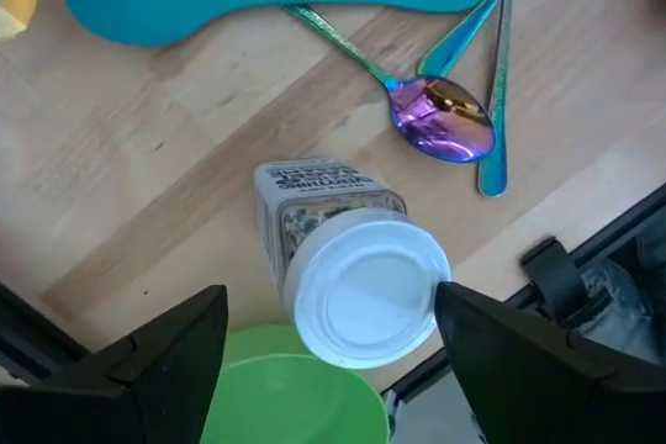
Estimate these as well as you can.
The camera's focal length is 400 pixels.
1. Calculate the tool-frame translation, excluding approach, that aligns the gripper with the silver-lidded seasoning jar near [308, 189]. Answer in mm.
left by 4, up by 20
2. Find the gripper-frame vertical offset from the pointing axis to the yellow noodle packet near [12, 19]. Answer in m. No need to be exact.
up by 0.07
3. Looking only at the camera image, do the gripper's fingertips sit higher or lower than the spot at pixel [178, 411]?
higher
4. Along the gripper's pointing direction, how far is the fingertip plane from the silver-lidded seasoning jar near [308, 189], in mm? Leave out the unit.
37
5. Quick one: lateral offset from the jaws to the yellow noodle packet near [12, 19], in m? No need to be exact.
left by 0.10
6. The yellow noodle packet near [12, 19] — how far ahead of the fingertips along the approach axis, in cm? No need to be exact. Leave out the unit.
4
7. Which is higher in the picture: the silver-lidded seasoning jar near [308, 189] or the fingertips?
the silver-lidded seasoning jar near [308, 189]
